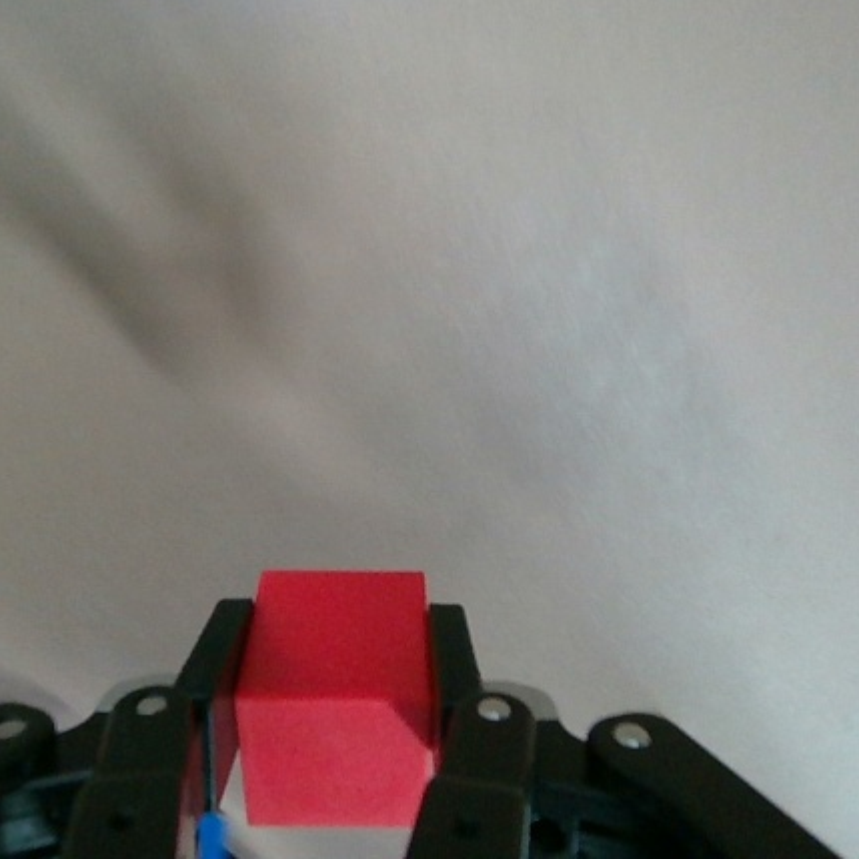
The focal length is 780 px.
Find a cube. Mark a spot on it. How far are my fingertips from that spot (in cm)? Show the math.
Where the fingertips would meet: pixel (339, 680), depth: about 16.4 cm
Cube: pixel (335, 695), depth: about 12.8 cm
Ahead = object depth - fingertip depth = 12.8 - 16.4 = -3.6 cm
Right of the fingertips: about 0.2 cm
Down from the fingertips: about -1.1 cm
Distance = sqrt(ahead^2 + right^2 + down^2) = sqrt((-3.6)^2 + 0.2^2 + (-1.1)^2) = 3.8 cm
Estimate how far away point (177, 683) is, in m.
0.126
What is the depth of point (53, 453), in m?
0.247
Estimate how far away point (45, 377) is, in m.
0.234
